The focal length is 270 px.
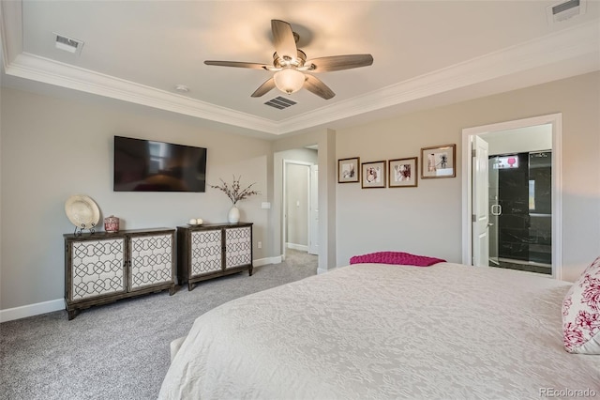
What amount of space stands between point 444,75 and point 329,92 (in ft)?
4.26

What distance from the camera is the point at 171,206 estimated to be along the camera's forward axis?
160 inches

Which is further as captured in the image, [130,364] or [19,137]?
[19,137]

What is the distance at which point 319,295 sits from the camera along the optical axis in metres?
1.54

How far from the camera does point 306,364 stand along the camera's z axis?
93cm

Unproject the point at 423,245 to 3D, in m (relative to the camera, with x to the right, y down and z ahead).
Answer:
(1.61, 0.60, 3.56)

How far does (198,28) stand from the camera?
216 cm

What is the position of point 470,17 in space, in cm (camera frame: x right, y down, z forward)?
(128, -137, 204)

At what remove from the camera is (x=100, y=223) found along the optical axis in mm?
3443

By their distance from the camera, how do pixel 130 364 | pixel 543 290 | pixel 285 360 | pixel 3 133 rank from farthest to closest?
pixel 3 133 → pixel 130 364 → pixel 543 290 → pixel 285 360

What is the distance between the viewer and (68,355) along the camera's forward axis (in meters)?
2.20

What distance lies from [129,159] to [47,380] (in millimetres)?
2487

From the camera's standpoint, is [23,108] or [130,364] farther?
[23,108]

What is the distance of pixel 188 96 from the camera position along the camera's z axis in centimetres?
354

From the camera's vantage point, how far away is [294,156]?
6.05 meters

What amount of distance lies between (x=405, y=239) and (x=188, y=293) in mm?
3038

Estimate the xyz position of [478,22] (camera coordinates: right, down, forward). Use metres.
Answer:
(1.38, -1.37, 2.09)

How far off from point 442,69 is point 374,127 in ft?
4.36

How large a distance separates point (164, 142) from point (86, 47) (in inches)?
63.9

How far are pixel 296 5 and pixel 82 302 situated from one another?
11.6ft

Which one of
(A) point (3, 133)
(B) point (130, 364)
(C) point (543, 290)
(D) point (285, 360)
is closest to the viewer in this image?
(D) point (285, 360)

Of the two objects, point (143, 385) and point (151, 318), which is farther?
point (151, 318)

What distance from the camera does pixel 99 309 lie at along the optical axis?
3.11 metres
